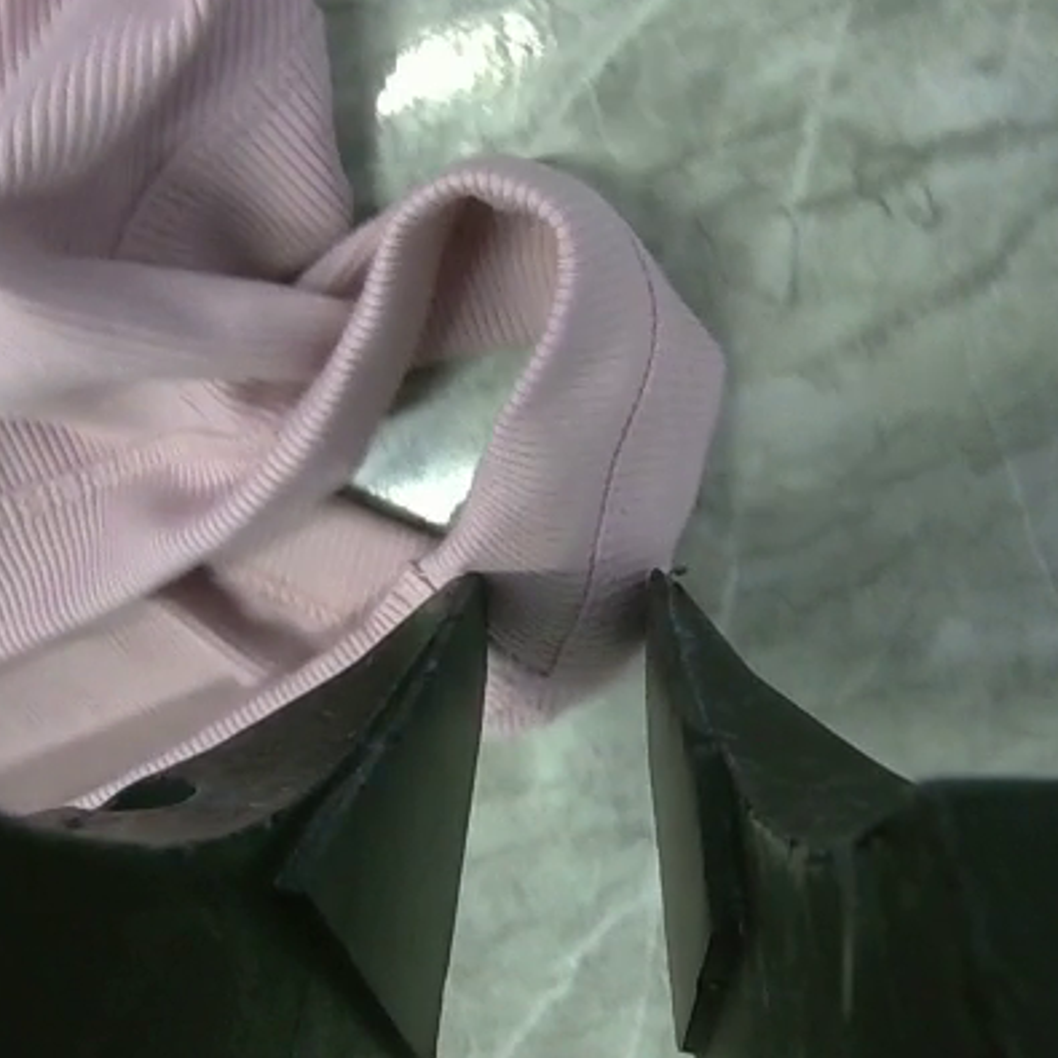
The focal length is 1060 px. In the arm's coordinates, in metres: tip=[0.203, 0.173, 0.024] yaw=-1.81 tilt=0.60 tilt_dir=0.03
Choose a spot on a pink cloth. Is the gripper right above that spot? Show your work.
Pink cloth: pixel (70, 357)
Going straight down, the gripper lands at: (567, 600)
Offset right in the image ≈ -0.064 m
Offset up in the image ≈ 0.037 m
Image right, in the arm's axes = (cos(yaw), sin(yaw)) = (cos(-1.81), sin(-1.81)) = (-0.237, -0.972)
Image up, in the arm's axes = (-sin(yaw), cos(yaw)) = (0.972, -0.237)
Move = offset right · image right + offset up · image up = -0.064 · (-0.237, -0.972) + 0.037 · (0.972, -0.237) = (0.051, 0.053) m
Target = tip + move = (0.203, 0.173) + (0.051, 0.053) = (0.254, 0.226) m
Distance to move = √(0.051² + 0.053²) = 0.074 m
Lined up (within 0.02 m)? 0.074 ≥ 0.02, so no
